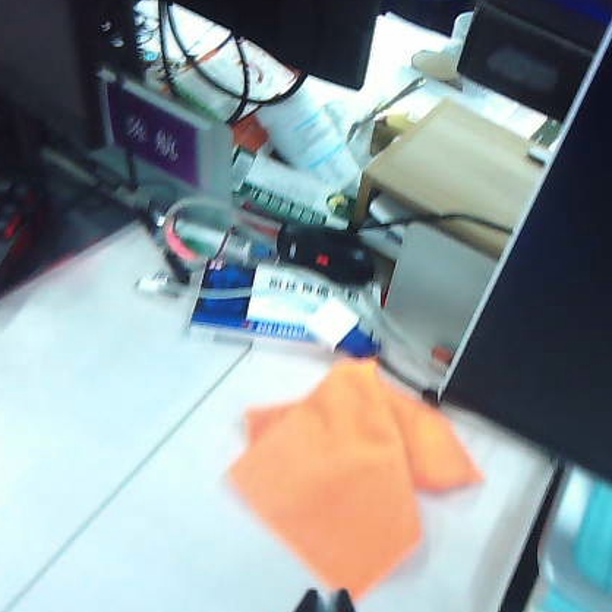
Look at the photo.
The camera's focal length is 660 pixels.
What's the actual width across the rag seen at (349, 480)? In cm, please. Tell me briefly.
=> That'd be about 18.7 cm.
